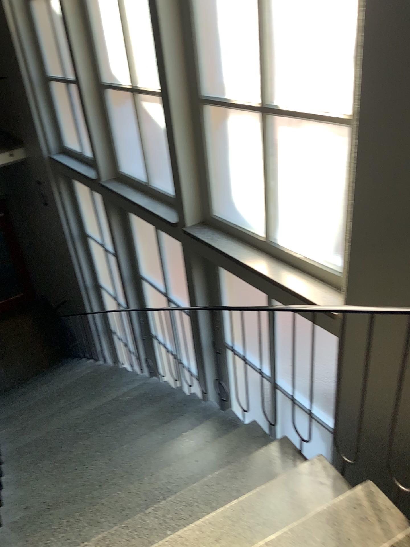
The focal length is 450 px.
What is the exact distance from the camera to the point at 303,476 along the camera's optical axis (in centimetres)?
212

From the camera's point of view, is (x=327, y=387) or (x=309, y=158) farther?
(x=327, y=387)

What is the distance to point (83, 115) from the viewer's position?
4449mm

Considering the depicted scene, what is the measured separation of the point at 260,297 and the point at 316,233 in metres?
0.98

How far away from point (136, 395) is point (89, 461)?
137 centimetres

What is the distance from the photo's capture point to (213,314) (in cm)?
376

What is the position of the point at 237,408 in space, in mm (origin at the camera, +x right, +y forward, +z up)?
(218, 3180, -952)

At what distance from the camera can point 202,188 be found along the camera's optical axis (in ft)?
11.0

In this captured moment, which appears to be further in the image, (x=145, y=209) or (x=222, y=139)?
(x=145, y=209)

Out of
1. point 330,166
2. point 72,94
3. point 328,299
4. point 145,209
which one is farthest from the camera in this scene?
point 72,94

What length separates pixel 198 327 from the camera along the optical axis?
3846 millimetres

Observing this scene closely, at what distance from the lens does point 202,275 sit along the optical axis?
3.75 metres

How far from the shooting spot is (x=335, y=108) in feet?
7.03

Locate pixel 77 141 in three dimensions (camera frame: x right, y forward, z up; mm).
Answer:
(-1329, 4688, 1348)

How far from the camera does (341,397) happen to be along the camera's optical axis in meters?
2.48

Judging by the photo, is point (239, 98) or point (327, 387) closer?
point (239, 98)

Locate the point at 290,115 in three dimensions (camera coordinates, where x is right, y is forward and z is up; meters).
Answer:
(0.44, 2.38, 0.82)

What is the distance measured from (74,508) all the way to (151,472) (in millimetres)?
465

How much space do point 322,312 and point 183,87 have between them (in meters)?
1.76

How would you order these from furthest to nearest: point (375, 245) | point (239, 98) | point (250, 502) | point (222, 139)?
point (222, 139) > point (239, 98) > point (250, 502) > point (375, 245)

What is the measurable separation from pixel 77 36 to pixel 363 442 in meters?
4.00

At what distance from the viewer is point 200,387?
4.00 meters

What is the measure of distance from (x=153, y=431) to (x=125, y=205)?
2205 mm
